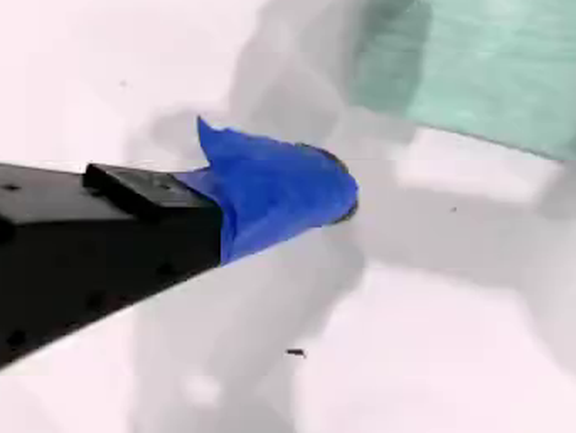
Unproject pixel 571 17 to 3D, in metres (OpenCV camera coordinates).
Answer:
(0.051, -0.040, 0.124)

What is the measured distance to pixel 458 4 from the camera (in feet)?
0.458

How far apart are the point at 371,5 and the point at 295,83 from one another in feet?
0.096

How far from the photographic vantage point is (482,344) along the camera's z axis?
142 millimetres

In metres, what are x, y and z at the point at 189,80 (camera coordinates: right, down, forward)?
(-0.026, -0.040, 0.201)

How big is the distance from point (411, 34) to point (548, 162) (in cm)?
4.2

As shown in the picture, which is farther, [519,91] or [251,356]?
[251,356]

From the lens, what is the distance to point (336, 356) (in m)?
0.169

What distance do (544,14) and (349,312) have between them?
8.3 cm

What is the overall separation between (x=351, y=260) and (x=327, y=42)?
55 mm

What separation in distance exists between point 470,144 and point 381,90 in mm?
25

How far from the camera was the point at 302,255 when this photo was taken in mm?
174

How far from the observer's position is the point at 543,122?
0.129 m

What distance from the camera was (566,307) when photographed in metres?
0.130

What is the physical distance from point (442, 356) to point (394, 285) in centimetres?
2.0

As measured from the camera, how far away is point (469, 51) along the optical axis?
139 millimetres

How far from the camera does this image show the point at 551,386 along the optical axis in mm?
132

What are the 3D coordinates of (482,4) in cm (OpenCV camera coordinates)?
(3.8, -4.6, 13.6)

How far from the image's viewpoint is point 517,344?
0.137 meters
